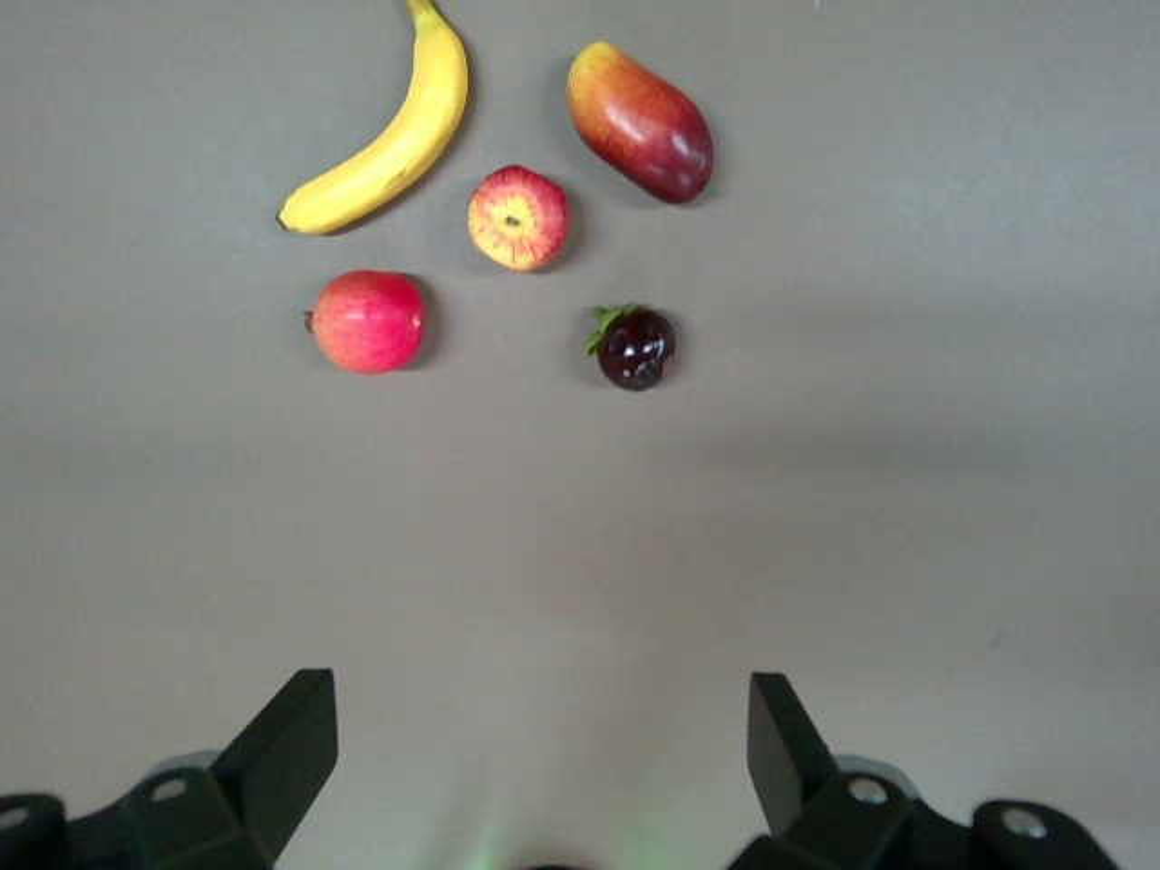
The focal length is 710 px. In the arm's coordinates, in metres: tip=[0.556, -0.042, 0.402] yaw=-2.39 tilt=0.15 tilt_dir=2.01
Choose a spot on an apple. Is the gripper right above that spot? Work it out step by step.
Apple: at (515, 218)
Where the gripper would land: (597, 401)
Error right in the image: about -0.051 m
Error up in the image: about 0.137 m
Image right, in the arm's axes = (cos(yaw), sin(yaw)) = (cos(-2.39), sin(-2.39)) = (-0.731, -0.683)
Image up, in the arm's axes = (-sin(yaw), cos(yaw)) = (0.683, -0.731)
Move = error right * image right + error up * image up = -0.051 * (-0.731, -0.683) + 0.137 * (0.683, -0.731) = (0.131, -0.065) m
New position = tip + move = (0.556, -0.042) + (0.131, -0.065) = (0.687, -0.107) m
Distance to move = sqrt(0.131^2 + (-0.065)^2) = 0.146 m
Lined up (within 0.02 m)? 0.146 >= 0.02, so no
